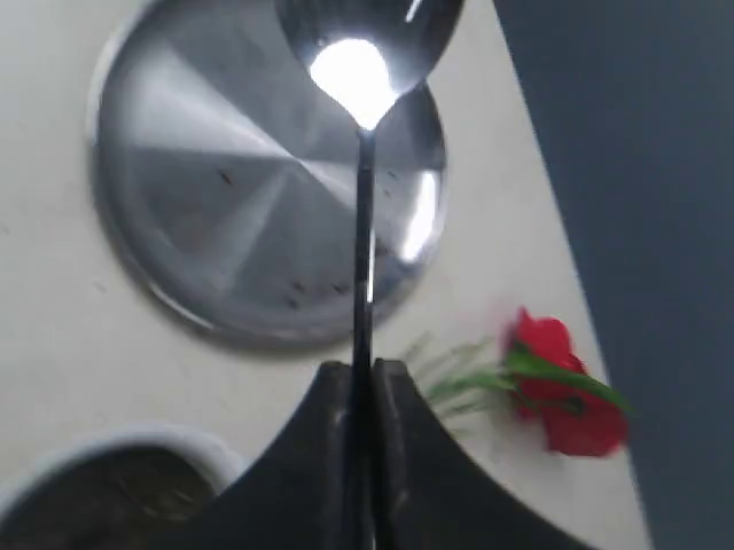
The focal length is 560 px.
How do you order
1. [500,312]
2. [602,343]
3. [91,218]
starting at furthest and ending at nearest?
1. [602,343]
2. [500,312]
3. [91,218]

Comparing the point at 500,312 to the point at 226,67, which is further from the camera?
the point at 500,312

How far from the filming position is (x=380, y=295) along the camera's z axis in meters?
0.407

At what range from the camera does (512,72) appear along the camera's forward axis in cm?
51.7

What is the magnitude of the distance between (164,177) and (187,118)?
1.53 inches

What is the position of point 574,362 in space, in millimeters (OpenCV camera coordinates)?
(167, 90, 457)

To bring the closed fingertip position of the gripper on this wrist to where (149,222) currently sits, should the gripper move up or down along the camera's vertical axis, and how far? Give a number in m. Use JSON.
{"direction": "up", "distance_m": 0.048}

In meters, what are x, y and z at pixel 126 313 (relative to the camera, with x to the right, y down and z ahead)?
(-0.130, 0.034, 0.310)

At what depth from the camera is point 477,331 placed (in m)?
0.471

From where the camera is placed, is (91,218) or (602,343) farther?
(602,343)

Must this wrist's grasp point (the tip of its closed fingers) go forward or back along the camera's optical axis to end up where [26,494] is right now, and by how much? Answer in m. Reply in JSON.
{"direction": "forward", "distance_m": 0.112}

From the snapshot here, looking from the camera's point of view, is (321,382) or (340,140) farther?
(340,140)

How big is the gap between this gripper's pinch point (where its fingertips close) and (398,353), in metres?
0.304

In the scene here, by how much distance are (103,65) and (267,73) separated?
0.101 meters

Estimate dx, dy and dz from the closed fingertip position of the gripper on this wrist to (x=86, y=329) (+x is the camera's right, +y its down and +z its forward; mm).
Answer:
(-145, 9, 178)

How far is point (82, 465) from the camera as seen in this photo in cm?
24.2

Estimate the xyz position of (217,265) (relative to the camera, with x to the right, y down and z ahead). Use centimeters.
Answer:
(-8.9, 0.8, 34.0)

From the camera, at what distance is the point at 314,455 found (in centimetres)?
8.0

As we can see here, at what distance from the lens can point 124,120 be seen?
1.025 feet

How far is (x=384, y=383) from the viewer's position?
10.3 cm

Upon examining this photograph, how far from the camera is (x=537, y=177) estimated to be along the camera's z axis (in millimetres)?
528

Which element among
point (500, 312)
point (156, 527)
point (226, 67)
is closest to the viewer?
point (156, 527)

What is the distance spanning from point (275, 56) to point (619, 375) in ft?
1.607

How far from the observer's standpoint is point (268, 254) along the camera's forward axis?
0.361 m

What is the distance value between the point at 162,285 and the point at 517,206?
0.320 m

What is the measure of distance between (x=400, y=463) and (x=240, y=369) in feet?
0.927

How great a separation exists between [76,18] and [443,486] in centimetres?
33.0
